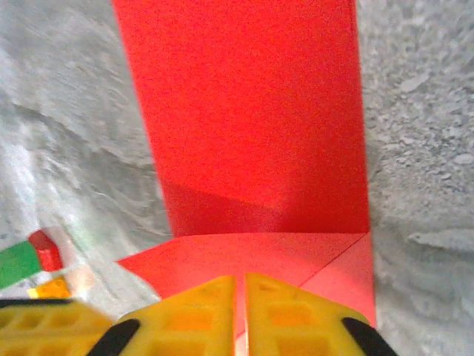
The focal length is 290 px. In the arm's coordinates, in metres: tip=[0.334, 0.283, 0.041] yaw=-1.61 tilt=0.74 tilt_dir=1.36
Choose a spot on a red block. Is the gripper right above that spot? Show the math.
Red block: at (47, 250)
Where the gripper would land: (280, 257)
Offset right in the picture ≈ -0.319 m
Offset up in the picture ≈ -0.121 m, after correcting for the viewing angle (in raw pixels, the point is above the landing spot)
Picture right, in the arm's axes = (cos(yaw), sin(yaw)) = (cos(-1.61), sin(-1.61)) = (-0.039, -0.999)
Picture up, in the arm's axes = (-sin(yaw), cos(yaw)) = (0.999, -0.039)
Move = offset right * picture right + offset up * picture up = -0.319 * (-0.039, -0.999) + (-0.121) * (0.999, -0.039) = (-0.108, 0.323) m
Target = tip + move = (0.334, 0.283) + (-0.108, 0.323) = (0.226, 0.606) m
Distance to move = sqrt((-0.108)^2 + 0.323^2) = 0.341 m
Lined up (within 0.02 m)? 0.341 >= 0.02, so no
